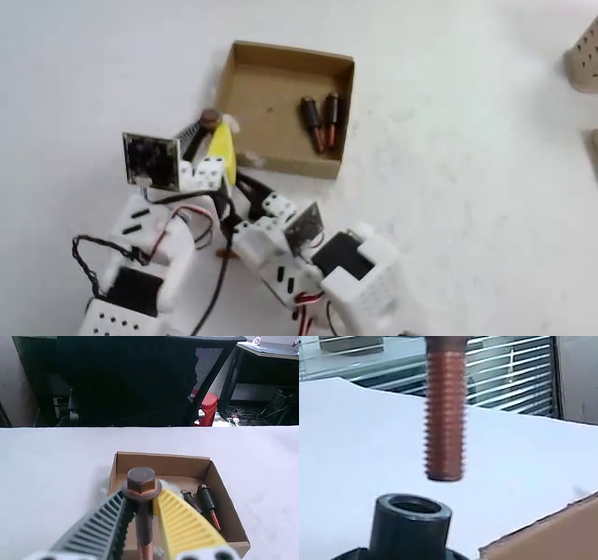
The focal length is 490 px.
(1) How much further from the lens than point (480, 504) is point (358, 444)? Reply in plain English.
Solution: Behind point (480, 504), at a greater camera distance, sits point (358, 444), by 11 cm.
(2) Please tell me the depth of point (526, 432) as seen from the camera. Reply in plain English.
Solution: Measured from the camera, point (526, 432) is 44 cm away.
(3) Is point (347, 503) at a shallower depth than point (531, 407)?
Solution: yep
